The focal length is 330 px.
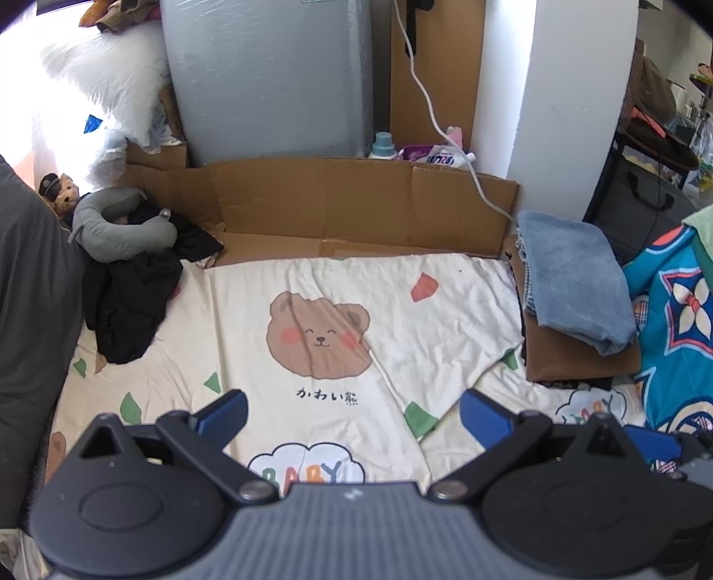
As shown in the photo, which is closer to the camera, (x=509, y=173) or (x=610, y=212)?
(x=509, y=173)

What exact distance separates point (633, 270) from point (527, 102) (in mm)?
405

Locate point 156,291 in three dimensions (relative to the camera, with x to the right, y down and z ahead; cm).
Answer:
(-41.0, -4.9, 59.4)

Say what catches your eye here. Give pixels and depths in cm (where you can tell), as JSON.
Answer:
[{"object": "grey neck pillow", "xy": [120, 223]}, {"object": "folded blue towel", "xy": [575, 277], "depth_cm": 48.3}, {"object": "bed sheet", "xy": [339, 286], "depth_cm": 68.1}, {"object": "folded brown garment", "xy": [579, 357], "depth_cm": 48.7}, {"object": "crumpled black garment", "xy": [129, 304], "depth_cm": 57.2}]

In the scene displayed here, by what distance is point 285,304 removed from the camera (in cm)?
65.0

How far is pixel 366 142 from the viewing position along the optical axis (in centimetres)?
70.7

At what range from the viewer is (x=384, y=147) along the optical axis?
692 millimetres

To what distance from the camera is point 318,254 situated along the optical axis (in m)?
0.77

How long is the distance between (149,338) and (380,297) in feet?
1.60

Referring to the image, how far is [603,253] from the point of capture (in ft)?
1.73

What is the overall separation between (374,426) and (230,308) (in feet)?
1.22

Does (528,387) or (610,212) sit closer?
(528,387)

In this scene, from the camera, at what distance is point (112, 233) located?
0.56 meters

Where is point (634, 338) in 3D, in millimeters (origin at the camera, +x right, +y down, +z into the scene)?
(556, 47, 479)

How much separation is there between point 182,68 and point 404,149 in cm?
55.7

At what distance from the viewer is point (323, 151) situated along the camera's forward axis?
2.247 feet

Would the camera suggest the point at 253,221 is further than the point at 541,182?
Yes

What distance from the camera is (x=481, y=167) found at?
29.90 inches
